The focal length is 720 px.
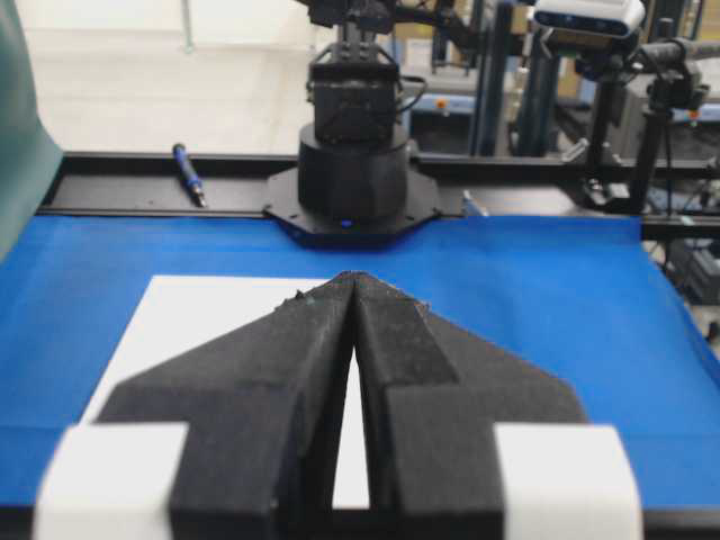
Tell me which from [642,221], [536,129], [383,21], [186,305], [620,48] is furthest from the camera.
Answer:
[536,129]

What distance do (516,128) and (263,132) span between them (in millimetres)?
1318

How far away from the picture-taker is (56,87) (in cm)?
351.3

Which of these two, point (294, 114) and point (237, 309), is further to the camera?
point (294, 114)

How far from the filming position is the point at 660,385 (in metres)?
0.095

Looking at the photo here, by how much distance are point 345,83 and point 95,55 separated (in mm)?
3680

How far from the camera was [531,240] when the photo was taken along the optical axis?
0.785 m

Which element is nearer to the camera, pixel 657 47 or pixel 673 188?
pixel 657 47

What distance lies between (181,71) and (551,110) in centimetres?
236.0

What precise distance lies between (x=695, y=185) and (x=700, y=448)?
0.964 m

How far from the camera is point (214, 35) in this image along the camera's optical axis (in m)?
3.943

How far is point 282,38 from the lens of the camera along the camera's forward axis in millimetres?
3949

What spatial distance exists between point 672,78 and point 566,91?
3.265 m

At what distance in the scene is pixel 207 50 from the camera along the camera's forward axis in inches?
161.96

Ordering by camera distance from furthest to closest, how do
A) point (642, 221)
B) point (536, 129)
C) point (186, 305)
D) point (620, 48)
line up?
point (536, 129)
point (642, 221)
point (620, 48)
point (186, 305)

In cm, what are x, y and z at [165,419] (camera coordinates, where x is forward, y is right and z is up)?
(6.1, -1.6, -1.3)

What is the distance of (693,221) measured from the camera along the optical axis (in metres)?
0.809

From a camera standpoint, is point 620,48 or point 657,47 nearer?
point 620,48

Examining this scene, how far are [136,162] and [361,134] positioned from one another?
0.355m

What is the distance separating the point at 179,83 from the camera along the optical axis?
3.578 m

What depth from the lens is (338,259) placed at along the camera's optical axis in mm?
739

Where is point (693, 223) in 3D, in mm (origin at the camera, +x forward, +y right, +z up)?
(804, 389, 48)

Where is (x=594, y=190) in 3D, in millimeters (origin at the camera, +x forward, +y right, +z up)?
(910, 313, 96)
